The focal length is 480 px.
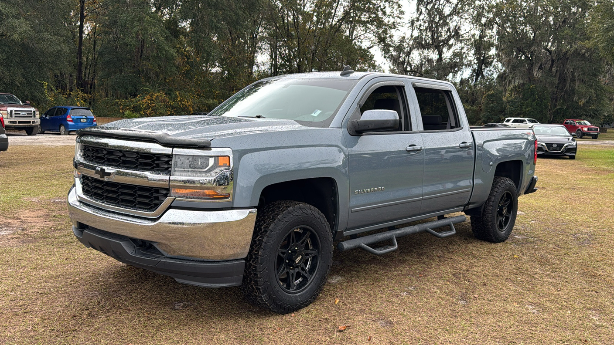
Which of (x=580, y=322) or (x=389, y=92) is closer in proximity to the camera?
(x=580, y=322)

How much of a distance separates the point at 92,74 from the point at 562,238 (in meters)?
49.3

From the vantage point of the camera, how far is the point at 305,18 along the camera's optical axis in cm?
3685

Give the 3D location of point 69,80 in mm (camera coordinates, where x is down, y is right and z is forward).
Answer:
(-8754, -22665, 45824)

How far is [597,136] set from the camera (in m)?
39.7

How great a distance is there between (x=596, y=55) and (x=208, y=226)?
44194 millimetres

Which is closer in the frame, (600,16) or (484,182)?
(484,182)

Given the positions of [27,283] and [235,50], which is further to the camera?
[235,50]

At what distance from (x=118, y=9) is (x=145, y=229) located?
103 feet

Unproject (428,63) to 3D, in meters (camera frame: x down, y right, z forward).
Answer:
(-10.05, 11.14, 43.54)

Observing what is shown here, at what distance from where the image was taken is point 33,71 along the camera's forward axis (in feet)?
95.8

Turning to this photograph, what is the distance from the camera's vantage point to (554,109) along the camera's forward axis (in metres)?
45.0

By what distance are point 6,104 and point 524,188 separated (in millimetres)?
23802

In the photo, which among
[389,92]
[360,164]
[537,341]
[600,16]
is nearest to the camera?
[537,341]

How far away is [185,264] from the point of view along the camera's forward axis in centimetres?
321

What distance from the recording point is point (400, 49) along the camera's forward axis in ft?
140

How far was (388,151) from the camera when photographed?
432 centimetres

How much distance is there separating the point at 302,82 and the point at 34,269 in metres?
3.10

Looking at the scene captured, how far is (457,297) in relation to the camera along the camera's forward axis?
13.4ft

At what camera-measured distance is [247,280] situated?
11.2ft

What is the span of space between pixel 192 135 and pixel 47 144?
17633 millimetres

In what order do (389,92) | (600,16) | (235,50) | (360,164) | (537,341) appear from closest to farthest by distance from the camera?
(537,341) → (360,164) → (389,92) → (600,16) → (235,50)

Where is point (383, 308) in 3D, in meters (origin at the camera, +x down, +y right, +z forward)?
(1.09, 0.62, 3.82)
